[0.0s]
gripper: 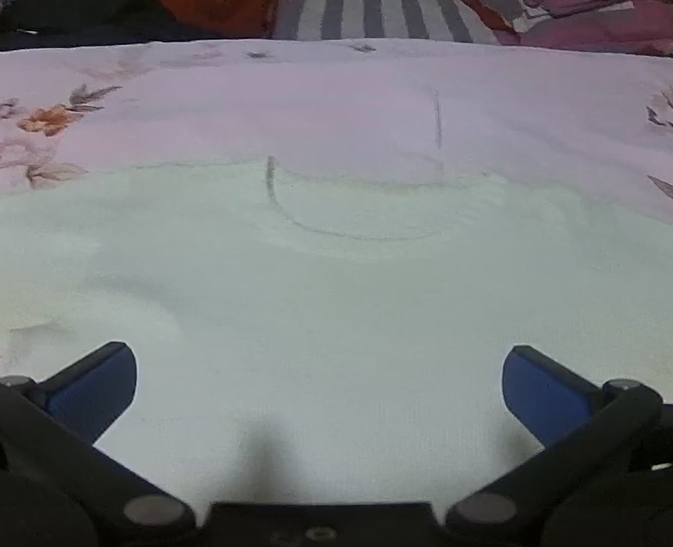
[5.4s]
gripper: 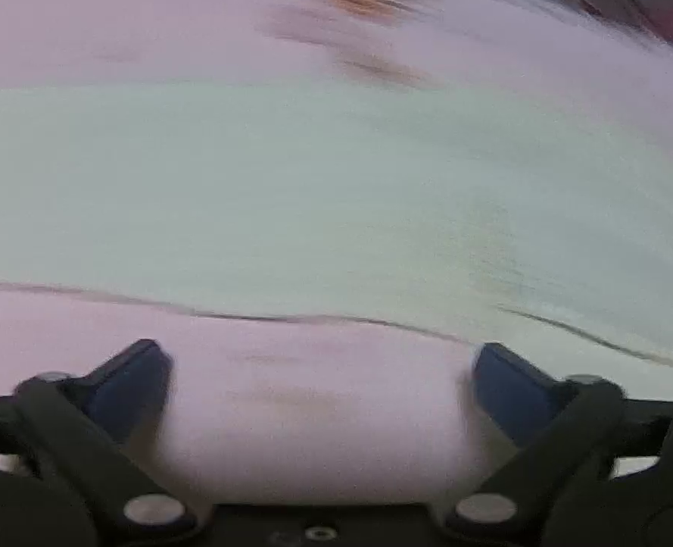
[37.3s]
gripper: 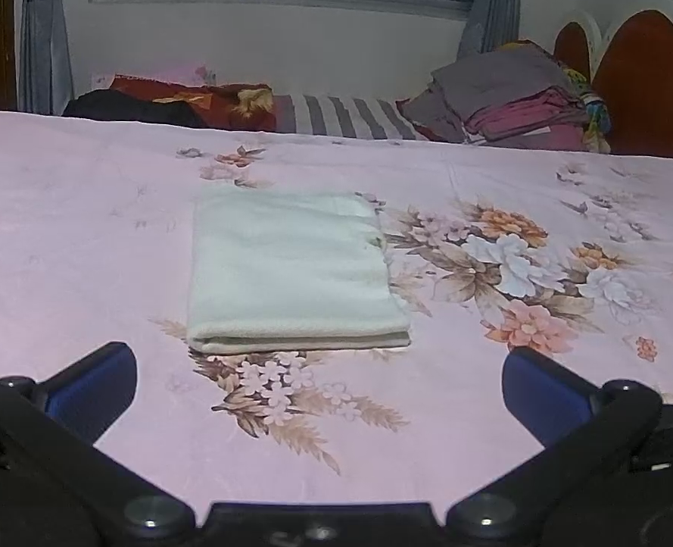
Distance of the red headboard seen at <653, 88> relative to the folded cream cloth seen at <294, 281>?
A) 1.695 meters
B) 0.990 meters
A
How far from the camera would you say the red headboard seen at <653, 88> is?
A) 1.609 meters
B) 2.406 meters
A
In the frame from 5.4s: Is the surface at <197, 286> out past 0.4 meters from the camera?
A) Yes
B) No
B
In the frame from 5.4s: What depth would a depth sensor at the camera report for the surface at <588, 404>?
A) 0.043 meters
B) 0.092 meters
B
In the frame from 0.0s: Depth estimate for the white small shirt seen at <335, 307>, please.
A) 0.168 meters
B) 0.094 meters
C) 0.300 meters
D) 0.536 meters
C
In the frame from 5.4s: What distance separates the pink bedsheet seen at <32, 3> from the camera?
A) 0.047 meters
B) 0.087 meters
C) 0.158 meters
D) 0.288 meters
D
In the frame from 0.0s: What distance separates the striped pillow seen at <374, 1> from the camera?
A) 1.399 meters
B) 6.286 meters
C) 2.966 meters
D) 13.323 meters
A
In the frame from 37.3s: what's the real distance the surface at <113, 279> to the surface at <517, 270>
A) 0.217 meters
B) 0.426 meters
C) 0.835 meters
B
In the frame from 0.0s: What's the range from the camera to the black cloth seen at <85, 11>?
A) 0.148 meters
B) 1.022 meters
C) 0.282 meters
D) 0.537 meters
B
